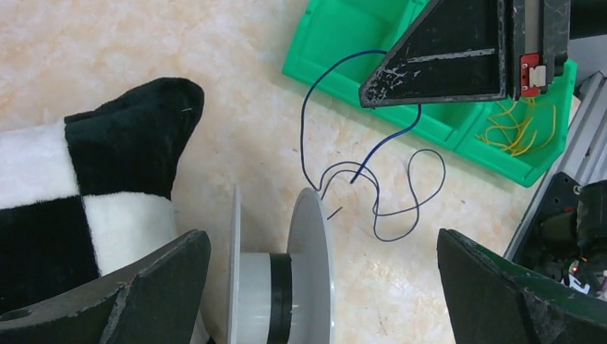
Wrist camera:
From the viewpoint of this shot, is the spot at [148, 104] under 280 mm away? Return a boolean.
False
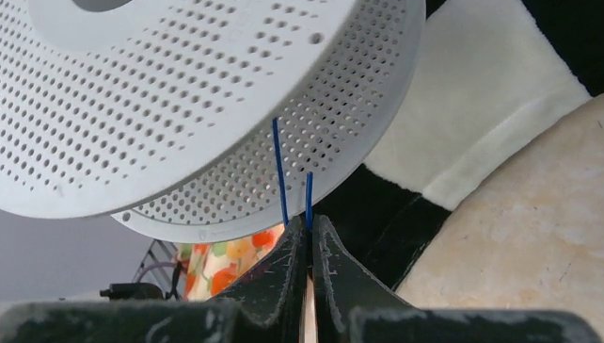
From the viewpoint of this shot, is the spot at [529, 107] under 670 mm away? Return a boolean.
True
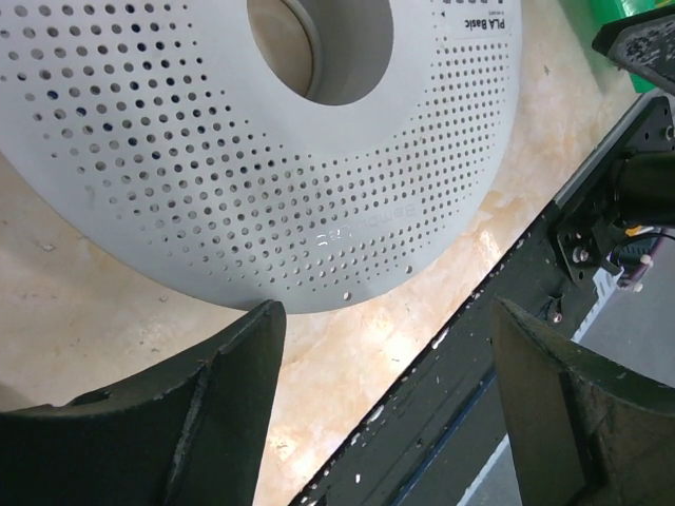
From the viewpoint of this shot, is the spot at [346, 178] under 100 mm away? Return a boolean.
False
